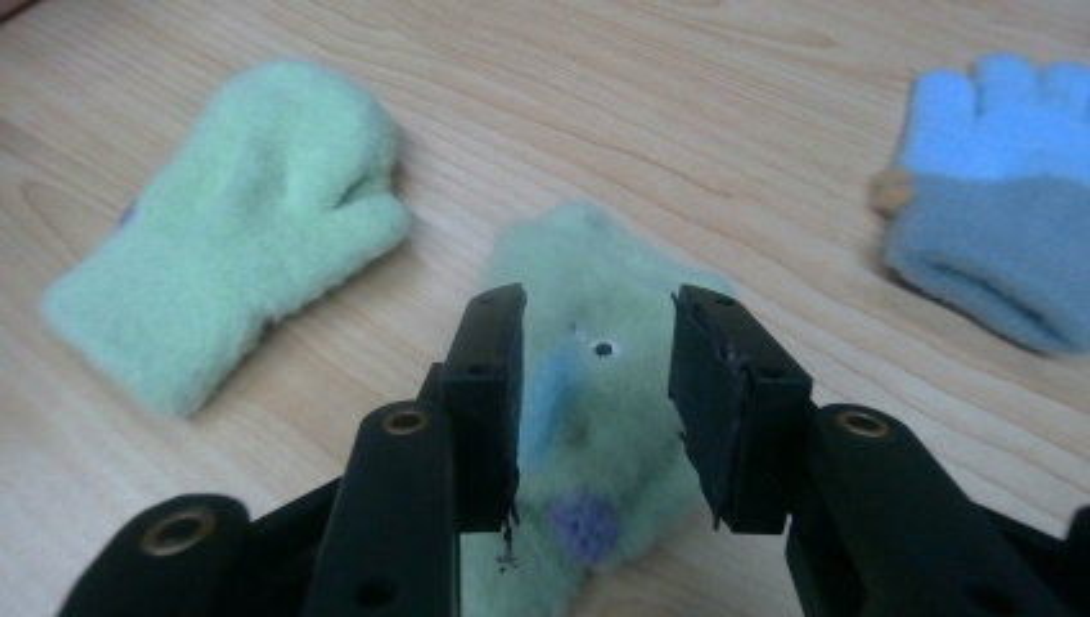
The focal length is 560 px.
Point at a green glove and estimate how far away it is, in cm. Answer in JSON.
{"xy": [271, 212], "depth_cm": 16.3}
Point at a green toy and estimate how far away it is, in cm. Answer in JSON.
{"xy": [610, 484], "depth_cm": 13.5}
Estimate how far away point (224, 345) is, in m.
0.15
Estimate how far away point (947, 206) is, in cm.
17.0
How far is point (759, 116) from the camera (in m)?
0.21
